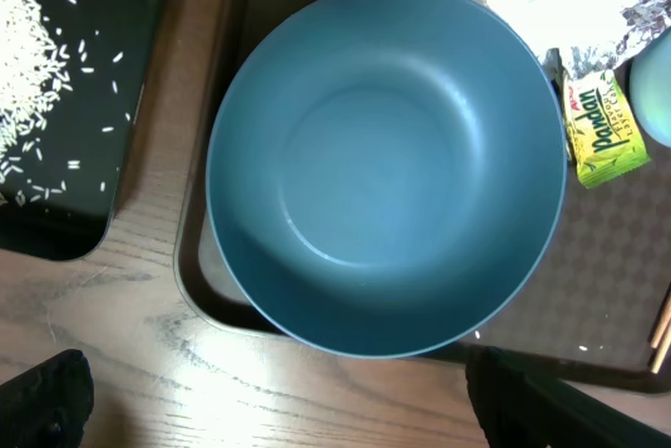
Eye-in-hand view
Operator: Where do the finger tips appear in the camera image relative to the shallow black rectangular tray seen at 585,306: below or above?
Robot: below
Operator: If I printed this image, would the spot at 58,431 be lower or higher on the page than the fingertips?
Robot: lower
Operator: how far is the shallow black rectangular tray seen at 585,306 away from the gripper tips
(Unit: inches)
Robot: 12.3 in
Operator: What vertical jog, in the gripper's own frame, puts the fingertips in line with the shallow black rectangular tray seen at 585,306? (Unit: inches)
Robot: down: 4.5 in
